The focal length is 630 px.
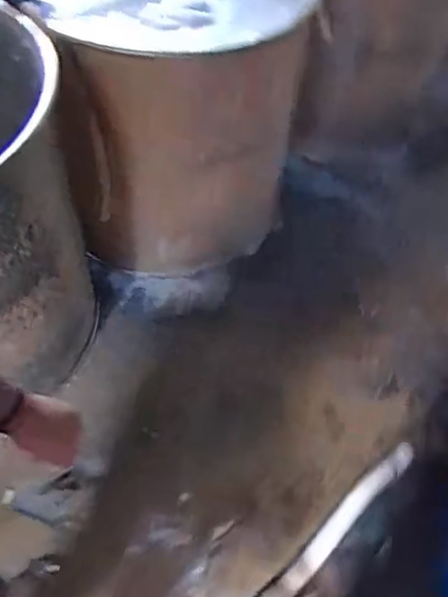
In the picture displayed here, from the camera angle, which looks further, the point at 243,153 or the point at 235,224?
the point at 235,224

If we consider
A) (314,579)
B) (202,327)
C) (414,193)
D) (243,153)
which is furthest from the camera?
(414,193)

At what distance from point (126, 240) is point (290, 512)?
2.832ft

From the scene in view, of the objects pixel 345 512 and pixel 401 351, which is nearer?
pixel 345 512

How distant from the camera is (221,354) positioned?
1.932m

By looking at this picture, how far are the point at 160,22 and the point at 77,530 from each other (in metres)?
1.232

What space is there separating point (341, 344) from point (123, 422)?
2.350 ft

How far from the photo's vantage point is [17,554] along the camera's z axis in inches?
58.53

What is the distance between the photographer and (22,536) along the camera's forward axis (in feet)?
4.962

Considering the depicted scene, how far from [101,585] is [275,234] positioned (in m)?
1.168

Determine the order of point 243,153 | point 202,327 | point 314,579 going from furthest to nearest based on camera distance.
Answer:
point 202,327, point 243,153, point 314,579

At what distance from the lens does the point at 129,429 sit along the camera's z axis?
1713mm

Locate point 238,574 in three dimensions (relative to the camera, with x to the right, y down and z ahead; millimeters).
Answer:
(34, 611, 1481)

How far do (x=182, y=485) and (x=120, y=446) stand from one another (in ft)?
0.614

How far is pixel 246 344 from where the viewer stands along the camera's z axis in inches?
77.03

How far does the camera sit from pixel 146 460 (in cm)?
166.7

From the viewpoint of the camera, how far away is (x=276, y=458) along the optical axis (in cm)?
174.2

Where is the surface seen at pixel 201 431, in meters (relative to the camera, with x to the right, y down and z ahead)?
(-0.062, 0.358, 1.770)

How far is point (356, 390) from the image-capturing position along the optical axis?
74.50 inches

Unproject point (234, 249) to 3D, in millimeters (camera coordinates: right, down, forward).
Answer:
(34, -161, 2030)

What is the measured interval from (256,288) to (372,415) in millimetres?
534

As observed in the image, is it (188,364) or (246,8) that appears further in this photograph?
(188,364)

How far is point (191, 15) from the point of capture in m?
1.510
